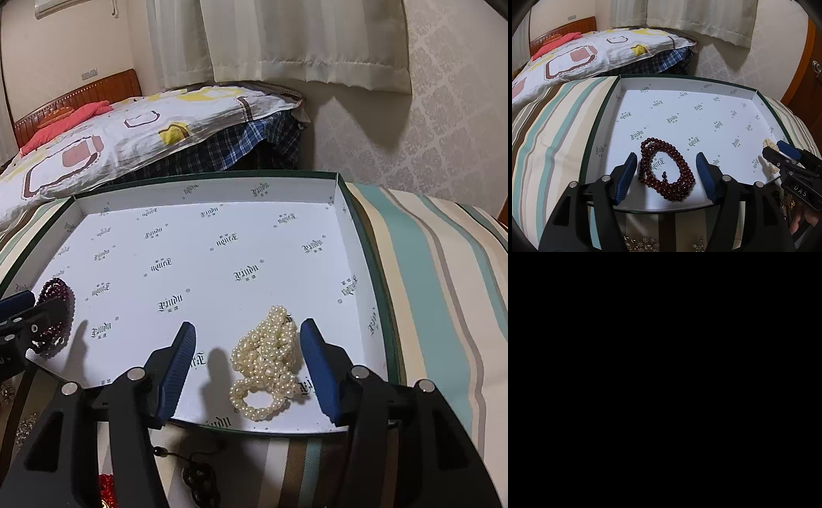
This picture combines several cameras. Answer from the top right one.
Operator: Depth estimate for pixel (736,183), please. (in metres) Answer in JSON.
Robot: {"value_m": 0.066}
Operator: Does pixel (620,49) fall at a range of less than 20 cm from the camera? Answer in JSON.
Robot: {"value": false}
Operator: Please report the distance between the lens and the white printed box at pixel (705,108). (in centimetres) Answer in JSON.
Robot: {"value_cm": 20.4}
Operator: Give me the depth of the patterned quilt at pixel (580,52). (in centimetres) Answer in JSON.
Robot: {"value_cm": 35.4}
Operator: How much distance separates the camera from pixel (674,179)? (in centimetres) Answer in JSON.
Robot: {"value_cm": 11.9}
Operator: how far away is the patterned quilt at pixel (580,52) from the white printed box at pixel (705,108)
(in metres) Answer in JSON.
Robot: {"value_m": 0.569}
